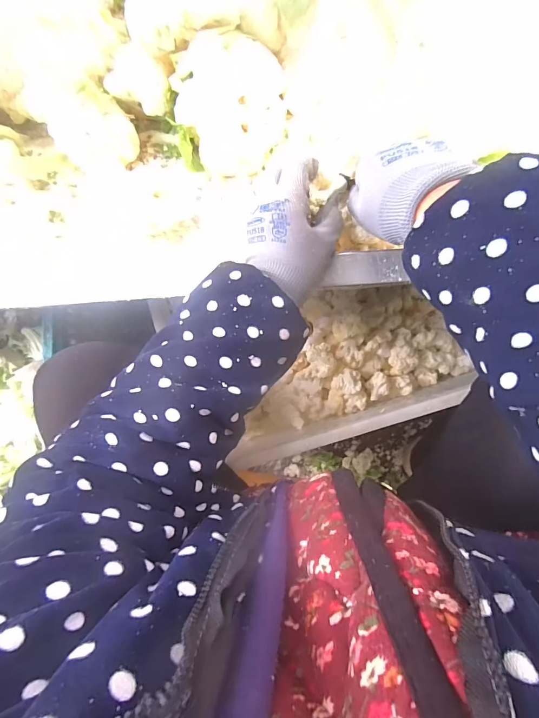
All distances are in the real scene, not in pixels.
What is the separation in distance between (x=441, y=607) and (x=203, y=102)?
17.51 inches

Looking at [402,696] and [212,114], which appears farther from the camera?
[212,114]

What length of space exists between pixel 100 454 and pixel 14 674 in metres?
0.115

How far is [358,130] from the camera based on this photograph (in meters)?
0.392

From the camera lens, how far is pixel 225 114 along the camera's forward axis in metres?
0.386

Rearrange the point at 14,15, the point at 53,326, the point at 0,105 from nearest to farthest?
1. the point at 14,15
2. the point at 0,105
3. the point at 53,326

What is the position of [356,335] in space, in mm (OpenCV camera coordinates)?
(133, -36, 575)

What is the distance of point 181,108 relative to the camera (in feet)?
1.299

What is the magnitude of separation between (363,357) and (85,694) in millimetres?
535

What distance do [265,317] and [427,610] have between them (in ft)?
0.638

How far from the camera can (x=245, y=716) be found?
0.133m

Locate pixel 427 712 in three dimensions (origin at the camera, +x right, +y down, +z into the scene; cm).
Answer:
(5.0, 11.1, 11.9)

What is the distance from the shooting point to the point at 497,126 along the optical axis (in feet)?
1.211

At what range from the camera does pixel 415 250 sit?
23.3cm

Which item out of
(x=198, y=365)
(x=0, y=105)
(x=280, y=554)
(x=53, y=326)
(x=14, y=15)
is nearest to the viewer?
(x=280, y=554)

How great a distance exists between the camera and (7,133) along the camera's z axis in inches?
16.46

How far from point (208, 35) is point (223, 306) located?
264 mm

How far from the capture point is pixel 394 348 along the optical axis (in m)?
0.601

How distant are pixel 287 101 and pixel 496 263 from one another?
0.302 metres

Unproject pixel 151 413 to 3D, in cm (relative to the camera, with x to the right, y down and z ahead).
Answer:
(-8.1, 3.7, 25.8)

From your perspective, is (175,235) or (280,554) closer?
(280,554)

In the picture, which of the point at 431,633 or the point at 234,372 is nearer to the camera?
the point at 431,633

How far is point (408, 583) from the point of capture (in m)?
0.158
